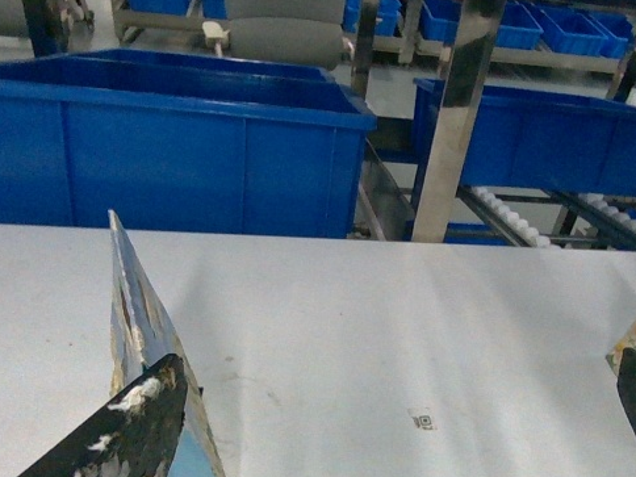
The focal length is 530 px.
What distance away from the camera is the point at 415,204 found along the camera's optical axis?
57.7 centimetres

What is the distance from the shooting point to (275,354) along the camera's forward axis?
432mm

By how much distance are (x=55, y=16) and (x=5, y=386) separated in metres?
0.953

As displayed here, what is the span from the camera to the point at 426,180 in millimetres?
548

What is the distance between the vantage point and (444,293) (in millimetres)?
512

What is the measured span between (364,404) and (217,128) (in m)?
0.342

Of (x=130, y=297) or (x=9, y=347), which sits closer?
(x=130, y=297)

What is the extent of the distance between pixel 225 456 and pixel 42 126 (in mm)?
412

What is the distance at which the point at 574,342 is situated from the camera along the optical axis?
0.466 metres

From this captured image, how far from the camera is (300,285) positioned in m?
0.508

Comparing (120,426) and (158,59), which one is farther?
(158,59)

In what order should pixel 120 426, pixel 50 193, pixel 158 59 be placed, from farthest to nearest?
pixel 158 59 > pixel 50 193 > pixel 120 426

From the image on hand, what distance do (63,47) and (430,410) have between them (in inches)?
42.99

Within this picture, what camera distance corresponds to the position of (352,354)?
0.437 m

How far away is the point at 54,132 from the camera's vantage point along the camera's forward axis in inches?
22.85

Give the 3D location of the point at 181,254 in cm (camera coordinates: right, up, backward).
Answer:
(-13.2, -1.6, -53.3)

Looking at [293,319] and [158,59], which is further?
[158,59]

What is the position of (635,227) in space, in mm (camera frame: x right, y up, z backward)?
(538, 18, -852)

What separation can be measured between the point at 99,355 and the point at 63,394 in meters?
0.041

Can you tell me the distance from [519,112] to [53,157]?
74.6cm

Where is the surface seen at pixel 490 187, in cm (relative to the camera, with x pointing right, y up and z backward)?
(35.8, 10.6, -107.1)

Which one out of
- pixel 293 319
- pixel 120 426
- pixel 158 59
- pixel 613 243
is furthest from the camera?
pixel 158 59

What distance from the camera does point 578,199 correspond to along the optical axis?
1.012m
